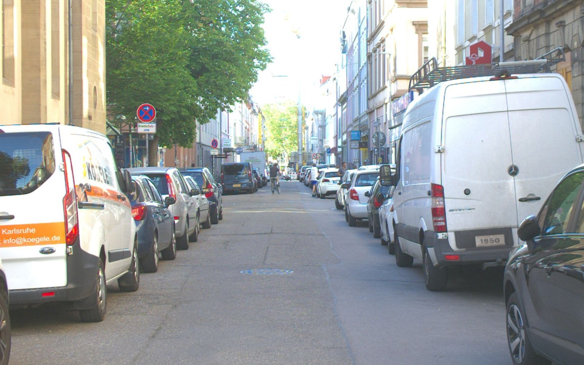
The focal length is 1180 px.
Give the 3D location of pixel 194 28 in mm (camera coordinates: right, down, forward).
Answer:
(-4410, -6925, 53173)

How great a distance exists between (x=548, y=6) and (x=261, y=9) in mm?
30923

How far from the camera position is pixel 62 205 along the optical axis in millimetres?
10813

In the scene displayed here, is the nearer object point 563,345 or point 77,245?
point 563,345

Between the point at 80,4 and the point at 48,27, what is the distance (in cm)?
632

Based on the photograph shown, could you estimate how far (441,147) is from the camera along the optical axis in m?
14.1

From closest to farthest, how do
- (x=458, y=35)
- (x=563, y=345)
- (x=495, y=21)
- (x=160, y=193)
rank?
(x=563, y=345) → (x=160, y=193) → (x=495, y=21) → (x=458, y=35)

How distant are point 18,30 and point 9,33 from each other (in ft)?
5.24

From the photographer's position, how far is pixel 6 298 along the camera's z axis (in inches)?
339

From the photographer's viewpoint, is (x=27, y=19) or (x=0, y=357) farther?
(x=27, y=19)

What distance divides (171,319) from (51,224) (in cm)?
178

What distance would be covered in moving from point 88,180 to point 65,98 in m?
24.3

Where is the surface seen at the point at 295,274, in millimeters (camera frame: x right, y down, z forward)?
(47, 1285, 16559)

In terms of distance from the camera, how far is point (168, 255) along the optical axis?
57.3 ft

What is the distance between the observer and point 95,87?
1459 inches

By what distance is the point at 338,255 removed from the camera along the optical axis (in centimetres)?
2033

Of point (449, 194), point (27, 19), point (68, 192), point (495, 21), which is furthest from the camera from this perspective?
point (495, 21)

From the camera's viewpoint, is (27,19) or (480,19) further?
(480,19)

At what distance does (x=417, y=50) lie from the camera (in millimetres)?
58482

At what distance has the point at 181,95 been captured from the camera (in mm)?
45016

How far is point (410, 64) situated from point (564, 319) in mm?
51662

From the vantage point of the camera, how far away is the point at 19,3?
2962cm

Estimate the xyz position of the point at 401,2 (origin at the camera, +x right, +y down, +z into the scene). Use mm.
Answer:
(5706, -9357, 61678)
